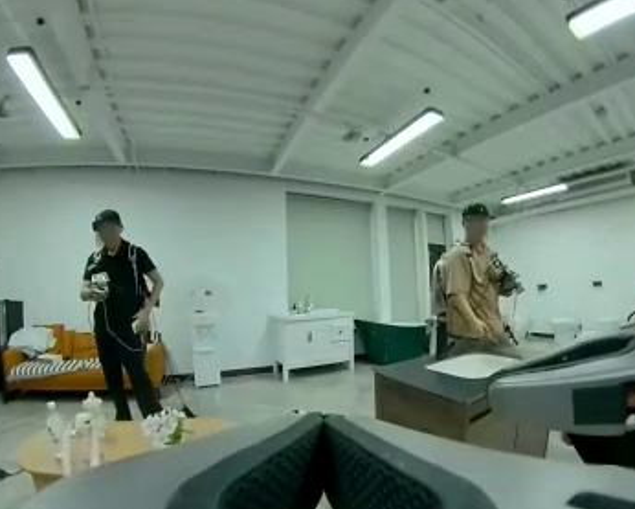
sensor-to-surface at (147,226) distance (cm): 308
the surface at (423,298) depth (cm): 475
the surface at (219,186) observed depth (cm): 352
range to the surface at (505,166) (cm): 367
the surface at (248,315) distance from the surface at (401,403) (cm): 279
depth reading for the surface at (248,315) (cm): 344
